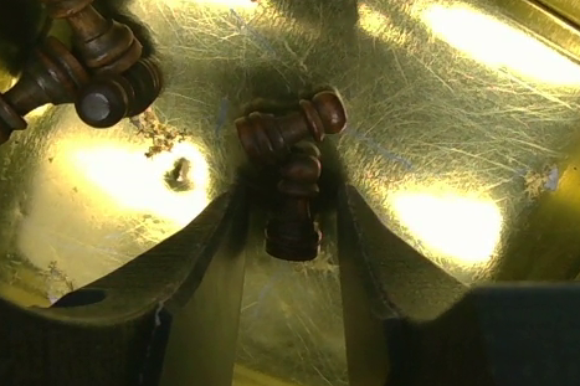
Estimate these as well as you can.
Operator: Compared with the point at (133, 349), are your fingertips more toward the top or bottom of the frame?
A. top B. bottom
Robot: A
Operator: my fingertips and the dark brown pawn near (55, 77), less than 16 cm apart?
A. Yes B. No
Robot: A
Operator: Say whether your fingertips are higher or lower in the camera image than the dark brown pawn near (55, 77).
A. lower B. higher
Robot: A
